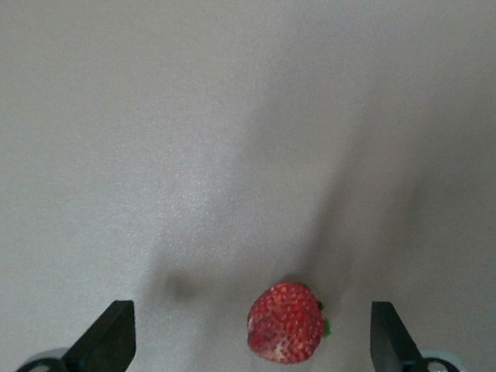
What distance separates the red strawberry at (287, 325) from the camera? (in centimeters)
16.1

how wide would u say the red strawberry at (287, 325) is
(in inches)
1.3

